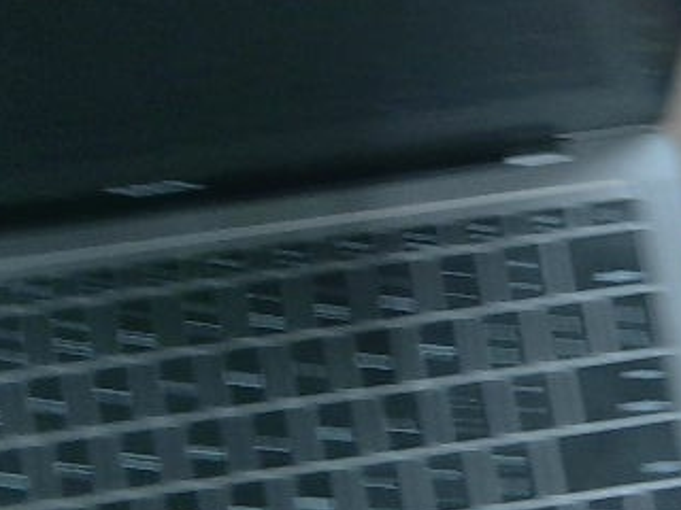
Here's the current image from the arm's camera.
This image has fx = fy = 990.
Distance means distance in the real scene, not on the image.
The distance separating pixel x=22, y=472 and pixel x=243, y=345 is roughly 7.5 centimetres.
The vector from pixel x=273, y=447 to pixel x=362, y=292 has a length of 5.3 centimetres.
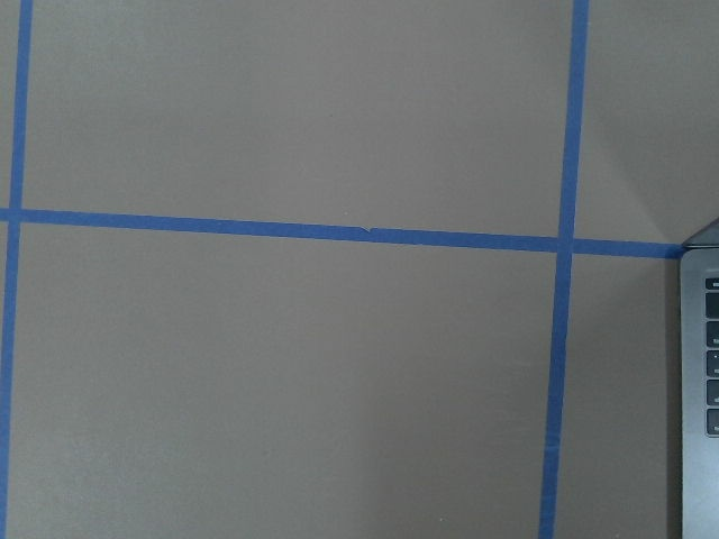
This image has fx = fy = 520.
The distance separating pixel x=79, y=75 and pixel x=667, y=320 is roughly 45.3 centimetres.
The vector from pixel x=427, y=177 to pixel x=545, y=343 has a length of 13.9 centimetres.
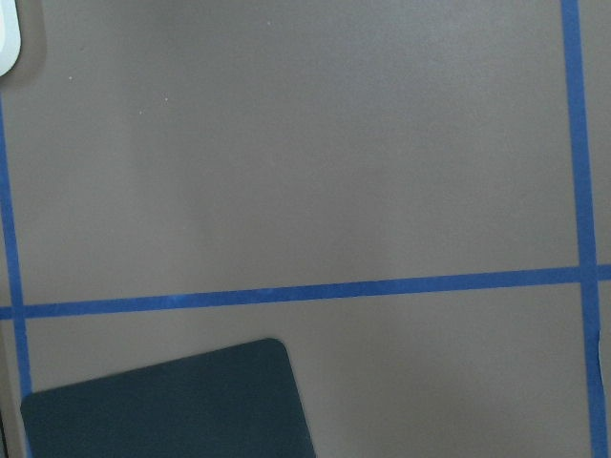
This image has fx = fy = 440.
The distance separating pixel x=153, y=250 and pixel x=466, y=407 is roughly 23.6 centimetres.
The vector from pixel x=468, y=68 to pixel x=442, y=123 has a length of 3.8 centimetres.
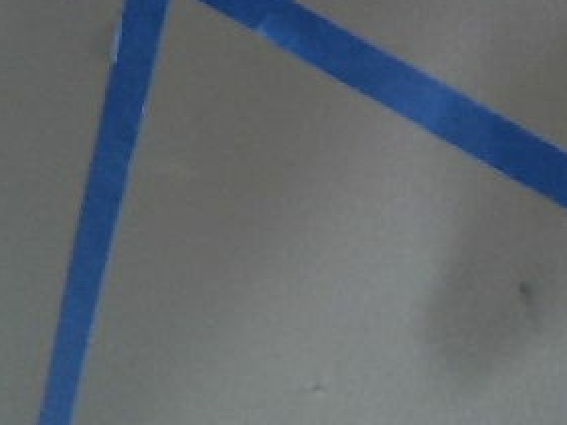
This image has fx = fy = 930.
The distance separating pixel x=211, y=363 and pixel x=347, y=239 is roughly 5.9 centimetres.
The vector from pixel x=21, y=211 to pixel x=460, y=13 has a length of 13.4 centimetres.
